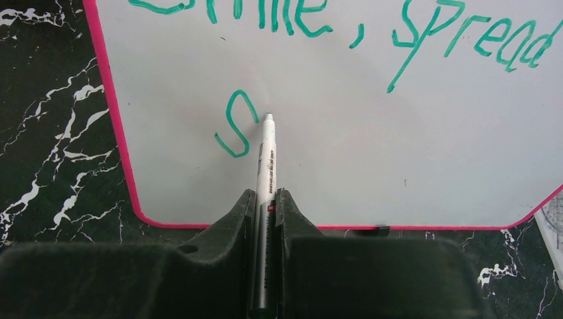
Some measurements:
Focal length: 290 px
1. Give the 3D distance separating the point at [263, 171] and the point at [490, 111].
Around 18.6 cm.
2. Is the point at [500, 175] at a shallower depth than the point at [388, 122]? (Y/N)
N.
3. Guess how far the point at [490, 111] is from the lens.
Around 21.6 cm.
